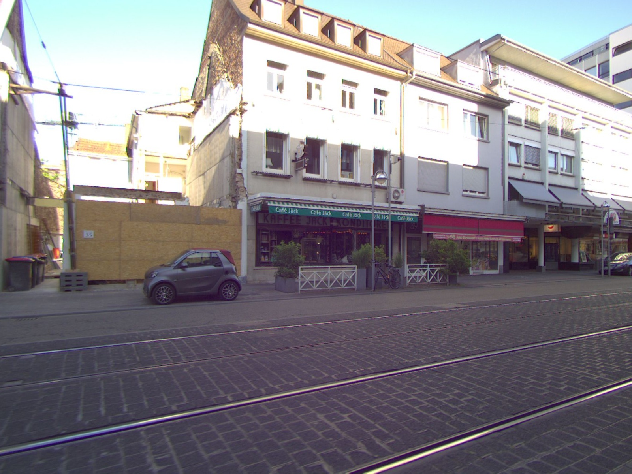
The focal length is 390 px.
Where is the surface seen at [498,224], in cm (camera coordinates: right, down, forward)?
(1069, -69, 2255)

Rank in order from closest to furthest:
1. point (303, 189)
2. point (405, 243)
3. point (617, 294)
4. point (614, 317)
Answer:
1. point (614, 317)
2. point (617, 294)
3. point (303, 189)
4. point (405, 243)

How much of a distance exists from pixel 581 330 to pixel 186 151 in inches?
976

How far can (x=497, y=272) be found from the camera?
22875 millimetres

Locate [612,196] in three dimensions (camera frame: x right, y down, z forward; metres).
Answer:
(24.67, -3.21, 31.98)

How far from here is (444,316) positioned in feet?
25.6

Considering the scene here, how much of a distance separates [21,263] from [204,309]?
7.60m

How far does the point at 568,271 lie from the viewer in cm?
2420

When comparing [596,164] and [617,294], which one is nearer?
[617,294]

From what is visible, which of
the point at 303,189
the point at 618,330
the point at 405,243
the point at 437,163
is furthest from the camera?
the point at 437,163

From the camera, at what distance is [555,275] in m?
21.8

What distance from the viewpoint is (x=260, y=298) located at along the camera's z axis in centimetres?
1216

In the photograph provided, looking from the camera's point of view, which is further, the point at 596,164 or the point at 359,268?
the point at 596,164

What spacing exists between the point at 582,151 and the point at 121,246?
1325 inches

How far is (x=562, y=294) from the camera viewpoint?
39.2ft

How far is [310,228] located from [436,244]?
758 centimetres

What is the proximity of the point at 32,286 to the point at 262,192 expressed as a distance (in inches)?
332

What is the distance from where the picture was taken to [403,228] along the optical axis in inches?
822

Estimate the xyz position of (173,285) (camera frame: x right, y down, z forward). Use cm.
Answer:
(-408, 134, 1120)

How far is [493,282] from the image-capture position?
17569 millimetres

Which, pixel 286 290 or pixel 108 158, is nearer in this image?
pixel 286 290

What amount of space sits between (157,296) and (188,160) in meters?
13.8

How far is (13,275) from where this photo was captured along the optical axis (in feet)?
42.2
